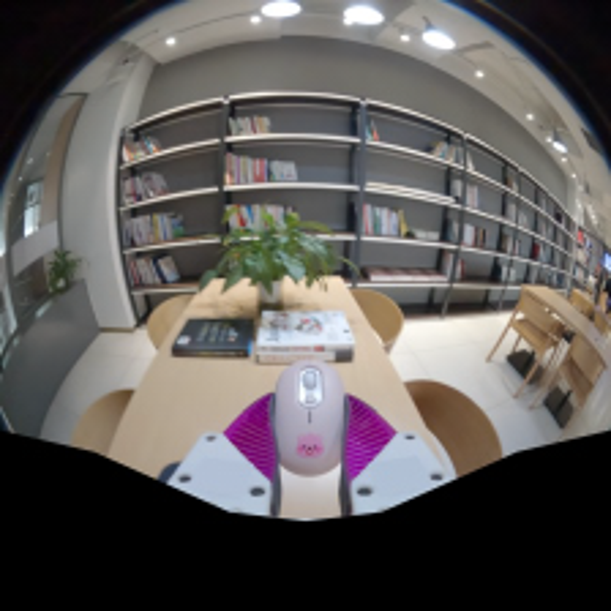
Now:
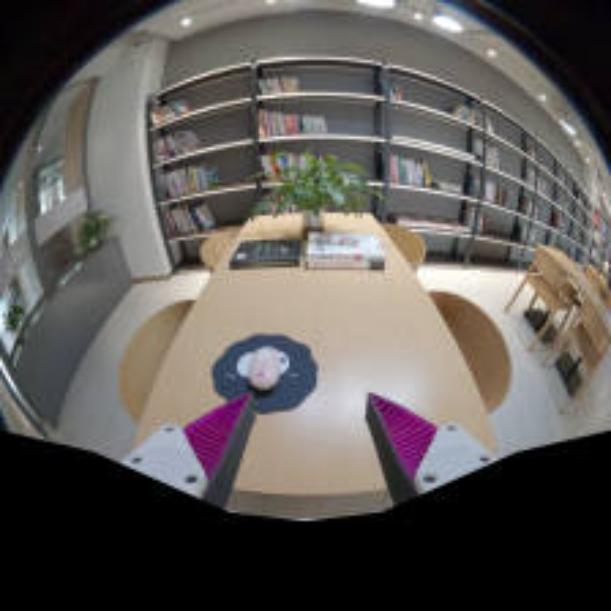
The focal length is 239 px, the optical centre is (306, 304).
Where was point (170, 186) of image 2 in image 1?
[135, 233]
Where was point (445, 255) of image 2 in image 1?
[421, 306]
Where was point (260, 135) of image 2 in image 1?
[226, 182]
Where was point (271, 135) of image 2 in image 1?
[238, 182]
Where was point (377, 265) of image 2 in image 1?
[344, 356]
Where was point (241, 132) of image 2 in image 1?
[208, 177]
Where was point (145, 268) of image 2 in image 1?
[110, 318]
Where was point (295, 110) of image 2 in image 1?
[265, 154]
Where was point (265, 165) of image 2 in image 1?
[231, 216]
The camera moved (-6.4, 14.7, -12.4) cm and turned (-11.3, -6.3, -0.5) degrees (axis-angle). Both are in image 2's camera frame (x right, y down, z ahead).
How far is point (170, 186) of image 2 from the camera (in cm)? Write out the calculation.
Match in image 1: (135, 233)
Lens distortion: too large to triangulate
Estimated depth ≈ 190.1 cm
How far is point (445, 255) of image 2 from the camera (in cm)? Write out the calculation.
Match in image 1: (421, 306)
Lens distortion: too large to triangulate
Estimated depth ≈ 247.9 cm
